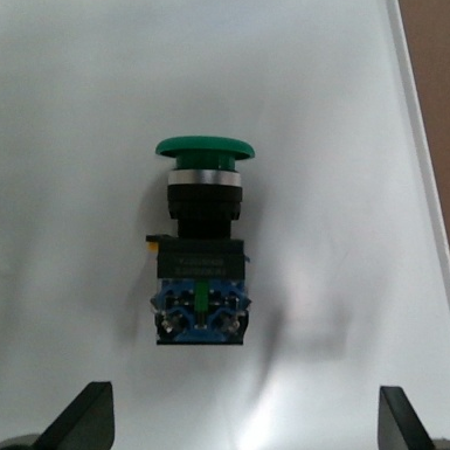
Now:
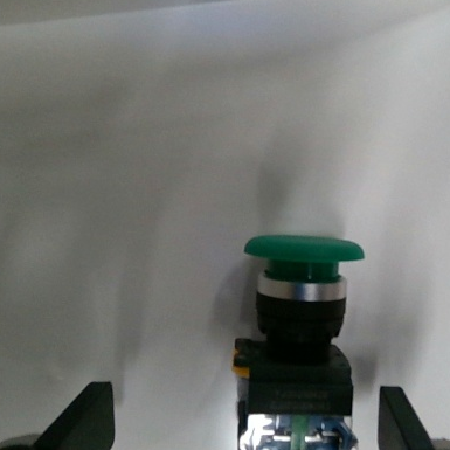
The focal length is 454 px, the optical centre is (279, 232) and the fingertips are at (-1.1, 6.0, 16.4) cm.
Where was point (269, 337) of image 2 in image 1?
[177, 221]
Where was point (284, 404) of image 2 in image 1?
[187, 270]
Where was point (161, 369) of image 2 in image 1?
[94, 267]
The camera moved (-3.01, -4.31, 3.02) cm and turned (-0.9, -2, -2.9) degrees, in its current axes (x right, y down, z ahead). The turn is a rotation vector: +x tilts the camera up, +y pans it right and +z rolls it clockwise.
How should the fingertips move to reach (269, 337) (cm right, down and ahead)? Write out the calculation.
Same point in image 1: (177, 221)
Lens distortion: small
Without the rotation = (177, 221) rotated by (0.9, 2, 2.9) degrees = (194, 209)
Disparity in y = 209 − 337 = -128 px
Pixels from centre = 209 − 232 = -23 px
Depth = (focal length × move down − pixels from centre × move ahead) / disparity = (454 × (-4.31) − (-23) × 3.02) / (-128) = (-1956.74 − (-69.46)) / (-128) = -1887.28 / (-128) = 14.7 cm
Right of the camera = (x − centre x) × depth / focal length = (269 − 279) × 14.7 / 454 = -0.3 cm
Down from the camera = (y − centre y) × depth / focal length = (337 − 232) × 14.7 / 454 = 3.4 cm
From the fingertips = (right, down, depth) − fingertips = (-0.3, 3.4, 14.7) − (-1.1, 6.0, 16.4) = (0.8, -2.6, -1.7) cm
Would closing now pinch that exact spot? no
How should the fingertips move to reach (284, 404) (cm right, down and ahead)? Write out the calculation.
Same point in image 1: (187, 270)
Lens distortion: small
Without the rotation = (187, 270) rotated by (0.9, 2, 2.9) degrees = (202, 258)
Disparity in y = 258 − 404 = -146 px
Pixels from centre = 258 − 232 = 26 px
Depth = (focal length × move down − pixels from centre × move ahead) / disparity = (454 × (-4.31) − 26 × 3.02) / (-146) = (-1956.74 − 78.52) / (-146) = -2035.26 / (-146) = 13.9 cm
Right of the camera = (x − centre x) × depth / focal length = (284 − 279) × 13.9 / 454 = 0.2 cm
Down from the camera = (y − centre y) × depth / focal length = (404 − 232) × 13.9 / 454 = 5.3 cm
From the fingertips = (right, down, depth) − fingertips = (0.2, 5.3, 13.9) − (-1.1, 6.0, 16.4) = (1.3, -0.7, -2.5) cm
Would closing now pinch that exact spot? yes
